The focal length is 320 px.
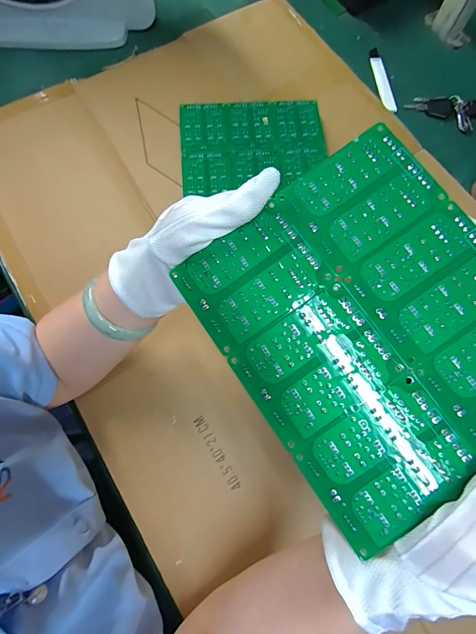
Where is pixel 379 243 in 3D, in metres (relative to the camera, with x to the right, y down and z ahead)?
(0.091, -0.047, 0.201)

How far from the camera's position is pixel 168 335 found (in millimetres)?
403

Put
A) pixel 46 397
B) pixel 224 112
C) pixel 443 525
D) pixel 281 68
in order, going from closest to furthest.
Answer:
pixel 443 525 < pixel 46 397 < pixel 224 112 < pixel 281 68

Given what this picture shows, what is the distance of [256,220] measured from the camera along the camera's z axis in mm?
212

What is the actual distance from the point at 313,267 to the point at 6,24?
0.676 m

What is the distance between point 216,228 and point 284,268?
0.051 metres

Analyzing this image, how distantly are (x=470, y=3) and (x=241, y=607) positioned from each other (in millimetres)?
886

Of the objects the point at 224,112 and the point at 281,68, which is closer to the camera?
the point at 224,112

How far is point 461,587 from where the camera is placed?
159mm

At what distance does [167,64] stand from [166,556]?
0.696m

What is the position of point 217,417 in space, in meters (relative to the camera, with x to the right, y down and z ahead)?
(-0.024, 0.119, 0.387)

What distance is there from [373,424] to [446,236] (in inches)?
4.94

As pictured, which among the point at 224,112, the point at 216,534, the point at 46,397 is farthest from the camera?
the point at 224,112

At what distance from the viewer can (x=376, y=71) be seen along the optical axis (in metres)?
0.534

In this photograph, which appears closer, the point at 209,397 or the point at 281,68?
the point at 209,397

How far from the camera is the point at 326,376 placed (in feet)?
0.651

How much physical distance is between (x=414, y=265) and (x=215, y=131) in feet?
1.263

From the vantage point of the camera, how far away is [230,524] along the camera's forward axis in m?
0.361

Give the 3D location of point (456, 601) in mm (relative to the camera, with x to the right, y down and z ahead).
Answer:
(110, 143, 163)

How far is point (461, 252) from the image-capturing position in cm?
19.4

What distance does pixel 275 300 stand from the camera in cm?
20.6

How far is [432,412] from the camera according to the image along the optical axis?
0.186 metres

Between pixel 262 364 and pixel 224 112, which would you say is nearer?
pixel 262 364
